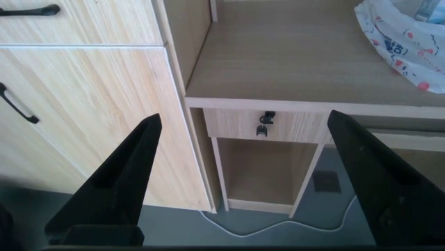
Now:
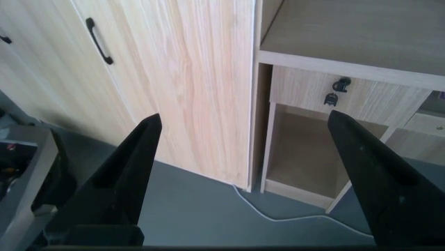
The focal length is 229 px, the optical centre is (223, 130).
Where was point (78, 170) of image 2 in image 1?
[26, 228]
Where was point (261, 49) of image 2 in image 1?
[186, 95]
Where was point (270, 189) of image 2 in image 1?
[235, 206]
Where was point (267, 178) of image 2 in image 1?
[228, 198]
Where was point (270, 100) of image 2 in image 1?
[210, 136]
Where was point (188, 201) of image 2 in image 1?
[154, 235]
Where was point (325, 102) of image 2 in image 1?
[258, 133]
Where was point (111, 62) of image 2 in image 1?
[37, 120]
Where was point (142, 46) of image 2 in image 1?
[67, 103]
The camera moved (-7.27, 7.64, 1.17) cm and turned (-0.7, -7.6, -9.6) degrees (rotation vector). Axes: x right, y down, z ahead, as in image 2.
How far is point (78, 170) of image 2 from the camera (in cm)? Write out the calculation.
In image 1: (26, 228)
Lens distortion: small
Without the rotation = (26, 228) rotated by (0.7, 7.6, 9.6) degrees = (63, 187)
Parallax in y = 187 - 170 = 17 px
Pixels from centre = 187 - 130 = 57 px
Depth = (focal length × move down - pixels from centre × move ahead) / parallax = (229 × 7.64 - 57 × 1.17) / 17 = (1749.56 - 66.69) / 17 = 1682.87 / 17 = 99.0 cm
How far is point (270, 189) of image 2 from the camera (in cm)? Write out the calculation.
In image 1: (235, 206)
Lens distortion: small
Without the rotation = (235, 206) rotated by (0.7, 7.6, 9.6) degrees = (253, 207)
Parallax in y = 207 - 189 = 18 px
Pixels from centre = 207 - 130 = 77 px
Depth = (focal length × move down - pixels from centre × move ahead) / parallax = (229 × 7.64 - 77 × 1.17) / 18 = (1749.56 - 90.09) / 18 = 1659.47 / 18 = 92.2 cm
